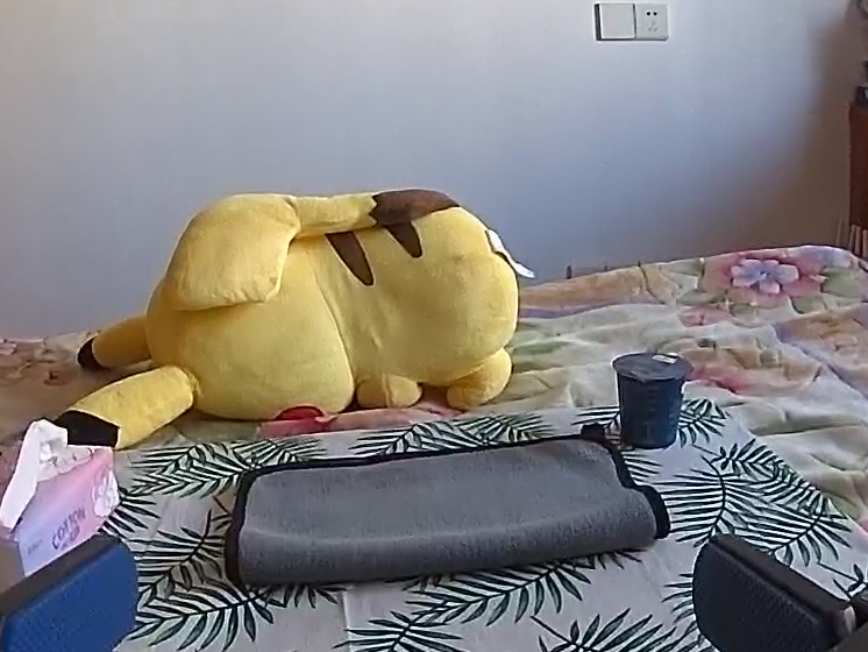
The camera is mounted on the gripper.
Centring the dark blue cup horizontally in the photo means moving it to the left.
The side of the image the dark blue cup must move toward to reach the yellow plush toy is the left.
The pink tissue box @ [30, 515] is the target; the vertical direction the yellow plush toy needs to travel in the image is down.
